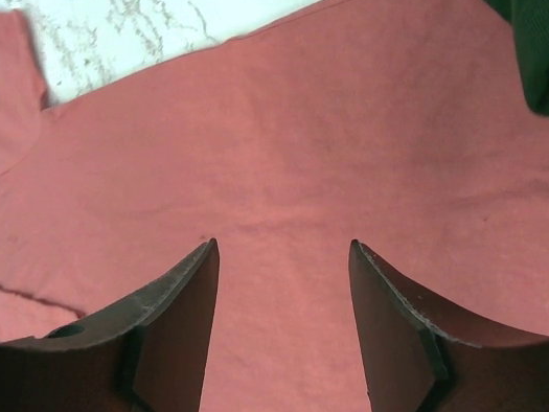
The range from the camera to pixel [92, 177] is 13.5 in.
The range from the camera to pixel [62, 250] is 14.7 in.
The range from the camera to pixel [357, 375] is 10.3 in.
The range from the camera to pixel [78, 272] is 14.5 in.
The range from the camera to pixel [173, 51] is 11.4 in.
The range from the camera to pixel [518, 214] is 8.2 in.
